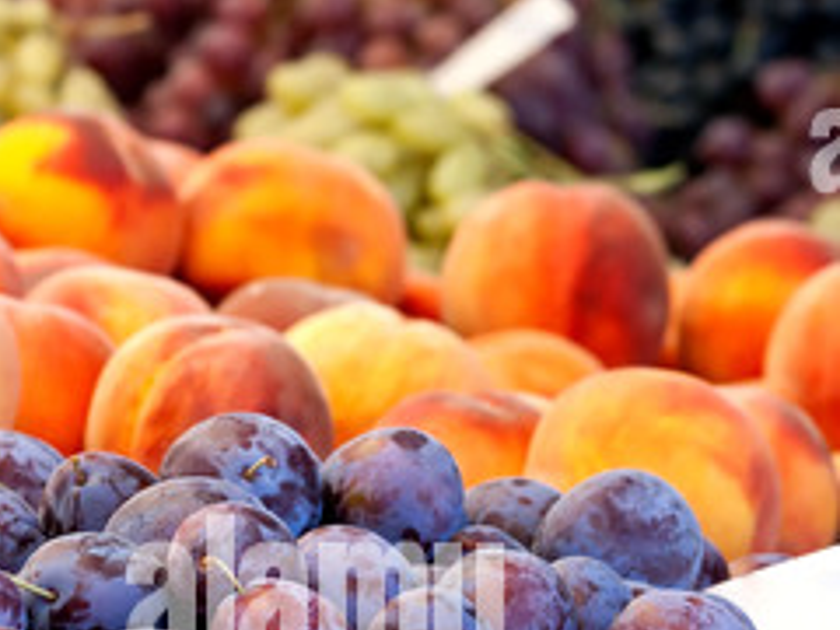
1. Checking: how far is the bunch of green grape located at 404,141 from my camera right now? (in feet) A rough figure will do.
5 feet
